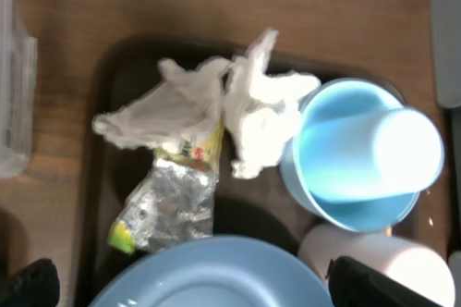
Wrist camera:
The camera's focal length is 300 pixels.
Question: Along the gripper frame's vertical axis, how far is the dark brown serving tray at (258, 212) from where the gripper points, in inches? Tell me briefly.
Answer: It's 3.0 inches down in the gripper's frame.

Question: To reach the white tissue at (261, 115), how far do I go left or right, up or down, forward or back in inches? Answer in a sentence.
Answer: Move 2.0 inches to the right, 0.4 inches up and 5.5 inches forward.

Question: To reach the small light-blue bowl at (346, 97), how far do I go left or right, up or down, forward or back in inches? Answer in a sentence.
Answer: Move 5.0 inches to the right, 0.6 inches up and 6.9 inches forward.

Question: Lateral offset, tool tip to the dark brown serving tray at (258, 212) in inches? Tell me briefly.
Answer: Estimate: 2.3 inches to the right.

